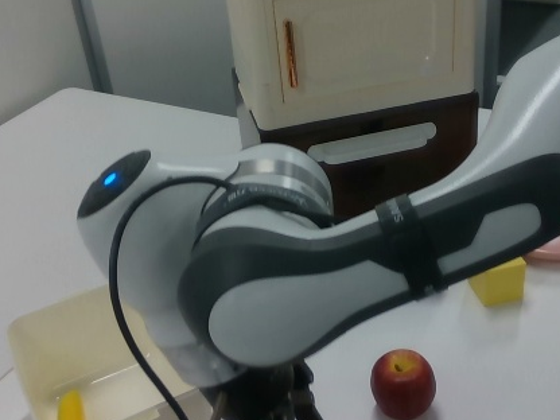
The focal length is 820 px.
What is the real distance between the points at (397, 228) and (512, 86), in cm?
12.4
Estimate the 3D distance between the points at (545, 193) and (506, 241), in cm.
3.7
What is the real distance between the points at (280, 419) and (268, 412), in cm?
3.0
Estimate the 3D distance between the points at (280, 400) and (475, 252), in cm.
24.8
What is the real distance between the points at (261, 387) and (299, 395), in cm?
9.0
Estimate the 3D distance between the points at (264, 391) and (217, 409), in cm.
4.4
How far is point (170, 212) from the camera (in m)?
0.56
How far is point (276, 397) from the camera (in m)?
0.66
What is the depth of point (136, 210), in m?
0.55
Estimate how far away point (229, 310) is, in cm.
47.9
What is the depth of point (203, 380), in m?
0.63
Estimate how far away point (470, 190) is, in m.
0.47
